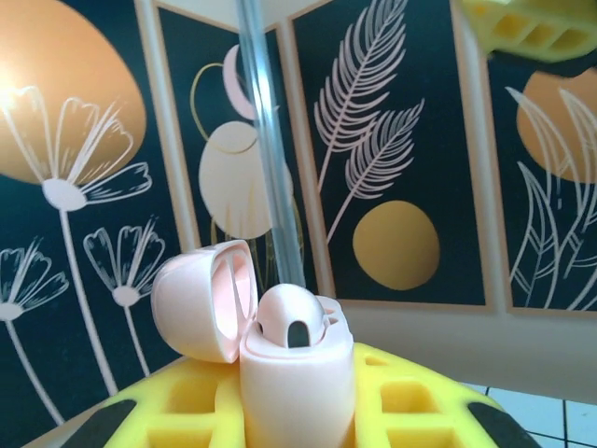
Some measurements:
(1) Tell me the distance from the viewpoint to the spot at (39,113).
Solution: roughly 485 mm
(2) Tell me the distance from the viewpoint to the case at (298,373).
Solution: roughly 56 mm
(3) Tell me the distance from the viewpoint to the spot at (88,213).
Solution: roughly 526 mm
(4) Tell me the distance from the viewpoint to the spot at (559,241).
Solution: roughly 574 mm
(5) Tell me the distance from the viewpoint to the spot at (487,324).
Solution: roughly 654 mm
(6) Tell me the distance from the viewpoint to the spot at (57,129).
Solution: roughly 501 mm
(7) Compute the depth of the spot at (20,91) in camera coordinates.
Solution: roughly 469 mm
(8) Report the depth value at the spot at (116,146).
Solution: roughly 568 mm
